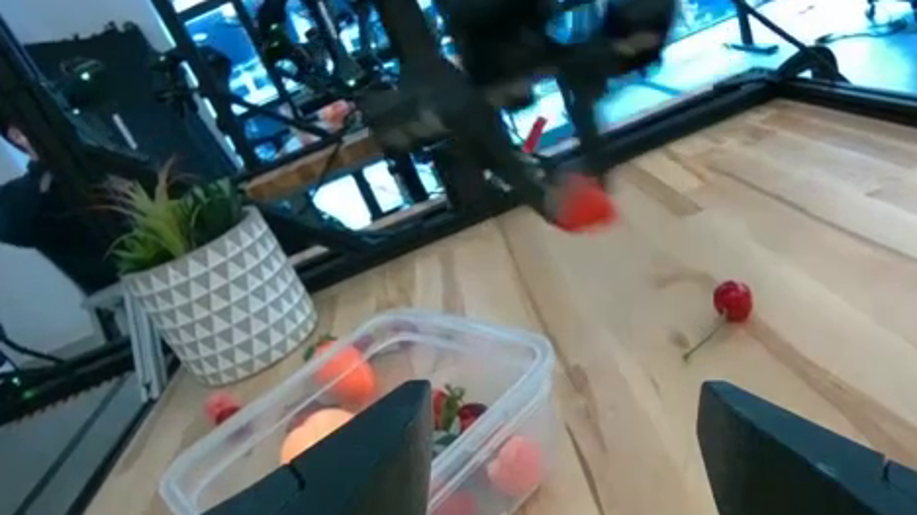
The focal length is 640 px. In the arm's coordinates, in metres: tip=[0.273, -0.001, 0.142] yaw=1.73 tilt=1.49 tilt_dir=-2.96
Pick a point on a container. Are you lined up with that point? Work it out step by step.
Container: pixel (453, 351)
Going straight down, the gripper lands: below the image
Error right in the image: about -0.108 m
Error up in the image: about 0.290 m
Image right, in the arm's axes = (cos(yaw), sin(yaw)) = (cos(1.73), sin(1.73)) = (-0.159, 0.987)
Image up, in the arm's axes = (-sin(yaw), cos(yaw)) = (-0.987, -0.159)
Move = error right * image right + error up * image up = -0.108 * (-0.159, 0.987) + 0.290 * (-0.987, -0.159) = (-0.269, -0.153) m
Target = tip + move = (0.273, -0.001) + (-0.269, -0.153) = (0.004, -0.154) m
Distance to move = sqrt((-0.269)^2 + (-0.153)^2) = 0.309 m
Lined up (within 0.02 m)? 0.309 >= 0.02, so no
